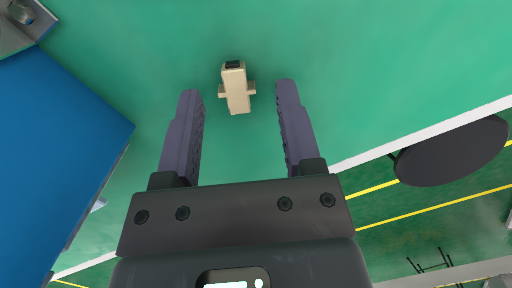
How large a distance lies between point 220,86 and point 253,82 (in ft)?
0.07

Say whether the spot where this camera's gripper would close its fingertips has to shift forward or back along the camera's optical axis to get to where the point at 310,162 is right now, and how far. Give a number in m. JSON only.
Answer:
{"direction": "back", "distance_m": 0.043}

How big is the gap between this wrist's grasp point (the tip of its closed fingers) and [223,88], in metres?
0.01

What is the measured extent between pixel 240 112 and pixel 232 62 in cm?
2.9

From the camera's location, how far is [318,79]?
13.5cm

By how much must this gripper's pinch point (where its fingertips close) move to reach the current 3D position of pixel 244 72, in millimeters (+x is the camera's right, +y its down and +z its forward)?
(4, -10, -9)

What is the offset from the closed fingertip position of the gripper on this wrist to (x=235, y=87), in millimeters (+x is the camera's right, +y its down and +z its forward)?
(-2, -3, -4)

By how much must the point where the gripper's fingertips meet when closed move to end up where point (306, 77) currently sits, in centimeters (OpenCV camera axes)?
(4.1, -1.2, 0.7)

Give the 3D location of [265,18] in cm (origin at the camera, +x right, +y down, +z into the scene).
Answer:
(0.5, -6.4, 11.2)

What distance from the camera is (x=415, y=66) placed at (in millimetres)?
133

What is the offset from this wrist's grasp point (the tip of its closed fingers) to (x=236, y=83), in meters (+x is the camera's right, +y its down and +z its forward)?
(-0.001, -0.005, -0.006)

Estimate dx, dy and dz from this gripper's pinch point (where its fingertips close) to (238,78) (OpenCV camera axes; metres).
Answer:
(0.000, -0.007, -0.008)

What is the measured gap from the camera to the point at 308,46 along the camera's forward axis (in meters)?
0.12

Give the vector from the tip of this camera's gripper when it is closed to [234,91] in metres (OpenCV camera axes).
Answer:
(-0.002, -0.001, -0.003)

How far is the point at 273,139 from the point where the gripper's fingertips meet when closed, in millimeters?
52

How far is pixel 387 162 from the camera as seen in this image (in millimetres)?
1384

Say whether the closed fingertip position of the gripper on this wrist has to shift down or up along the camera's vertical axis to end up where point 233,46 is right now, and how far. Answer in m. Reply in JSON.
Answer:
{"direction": "up", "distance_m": 0.025}

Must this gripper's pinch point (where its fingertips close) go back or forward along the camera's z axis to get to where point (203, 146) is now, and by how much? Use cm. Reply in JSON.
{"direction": "forward", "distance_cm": 4.1}

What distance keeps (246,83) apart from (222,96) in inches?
0.63

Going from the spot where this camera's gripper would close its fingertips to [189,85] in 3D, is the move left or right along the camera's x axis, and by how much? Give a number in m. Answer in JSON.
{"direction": "left", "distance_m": 0.031}
